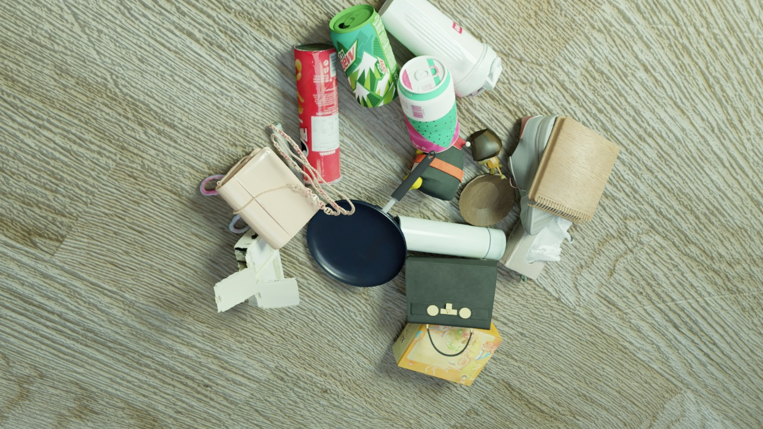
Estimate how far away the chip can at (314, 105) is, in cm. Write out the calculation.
Edges: (318, 43), (325, 181)
Actual span across the view ≈ 23.4 cm
Apparent span = √((325 - 318)² + (181 - 43)²) = 138 px
Focal length ≈ 550 px
Distance = focal length × actual span / apparent span = 550 × 23.4 / 138 = 93.3 cm
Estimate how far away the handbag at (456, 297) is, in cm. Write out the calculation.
Edges: (405, 291), (495, 291)
Actual span across the view ≈ 18.1 cm
Apparent span = 495 - 405 = 90 px
Distance = focal length × actual span / apparent span = 550 × 18.1 / 90 = 110.6 cm
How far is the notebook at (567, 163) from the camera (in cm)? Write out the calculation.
Edges: (590, 128), (556, 216)
Actual span across the view ≈ 17.7 cm
Apparent span = √((590 - 556)² + (216 - 128)²) = 94 px
Distance = focal length × actual span / apparent span = 550 × 17.7 / 94 = 103.6 cm
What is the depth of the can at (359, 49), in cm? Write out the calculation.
Edges: (348, 7), (384, 104)
Actual span across the view ≈ 16.5 cm
Apparent span = √((384 - 348)² + (104 - 7)²) = 103 px
Distance = focal length × actual span / apparent span = 550 × 16.5 / 103 = 88.1 cm
